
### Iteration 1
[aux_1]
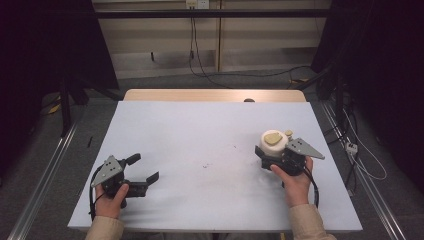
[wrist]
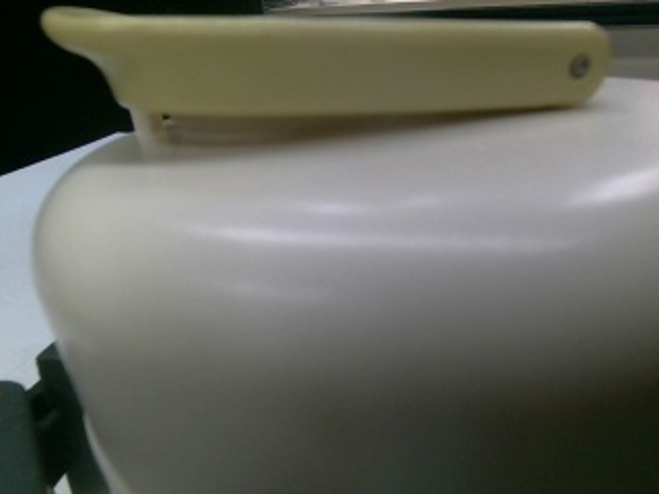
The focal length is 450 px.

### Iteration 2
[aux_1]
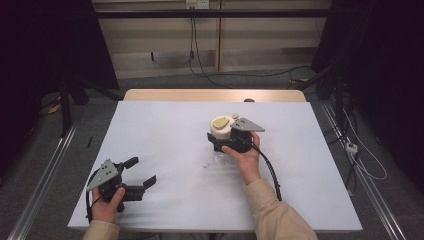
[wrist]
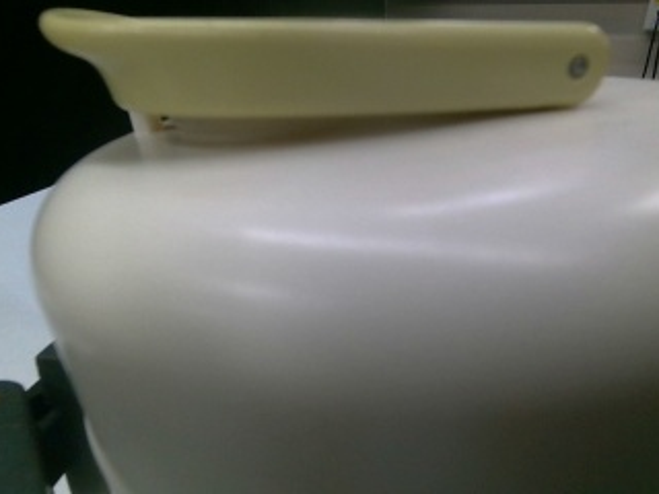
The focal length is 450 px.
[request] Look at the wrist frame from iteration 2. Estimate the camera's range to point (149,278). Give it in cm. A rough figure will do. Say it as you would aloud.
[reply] five centimetres
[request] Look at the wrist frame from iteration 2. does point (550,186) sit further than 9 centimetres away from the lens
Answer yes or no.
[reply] no
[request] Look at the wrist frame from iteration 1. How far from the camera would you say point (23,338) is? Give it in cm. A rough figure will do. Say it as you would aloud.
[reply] twenty-six centimetres
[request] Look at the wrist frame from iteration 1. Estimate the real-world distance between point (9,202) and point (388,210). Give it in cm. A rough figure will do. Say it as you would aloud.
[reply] fifty-one centimetres
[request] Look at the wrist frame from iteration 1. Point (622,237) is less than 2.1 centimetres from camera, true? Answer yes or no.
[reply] no
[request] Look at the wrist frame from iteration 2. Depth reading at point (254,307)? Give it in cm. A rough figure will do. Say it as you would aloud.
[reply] four centimetres
